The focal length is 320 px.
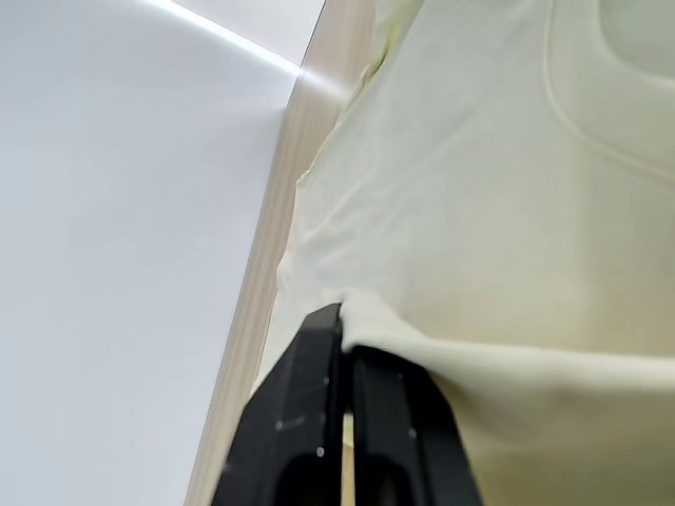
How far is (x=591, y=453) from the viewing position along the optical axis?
0.270ft

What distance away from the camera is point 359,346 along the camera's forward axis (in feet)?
0.220

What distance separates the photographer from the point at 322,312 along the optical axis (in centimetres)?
8.2

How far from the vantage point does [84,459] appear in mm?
499

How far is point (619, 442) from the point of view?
79 millimetres

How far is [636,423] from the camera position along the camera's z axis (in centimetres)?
7.6

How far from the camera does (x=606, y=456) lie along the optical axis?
8.2cm
